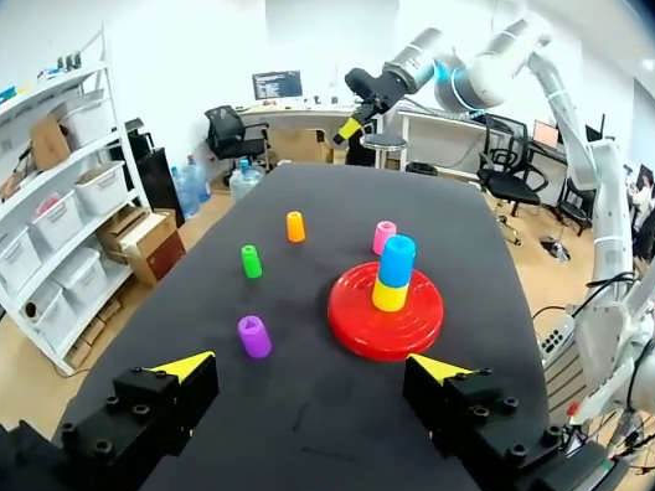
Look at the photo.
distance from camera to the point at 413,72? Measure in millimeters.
Roughly 431 millimeters from the viewpoint.
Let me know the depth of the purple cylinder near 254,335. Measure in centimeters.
Depth: 30.7 centimeters.
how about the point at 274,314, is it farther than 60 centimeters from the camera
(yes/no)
no
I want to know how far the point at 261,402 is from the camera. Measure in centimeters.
It's roughly 27.2 centimeters from the lens.
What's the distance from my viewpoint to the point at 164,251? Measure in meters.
The camera is 1.539 meters from the point at 164,251.
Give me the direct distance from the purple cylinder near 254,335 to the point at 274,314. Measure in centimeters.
Roughly 9.0 centimeters in a straight line.
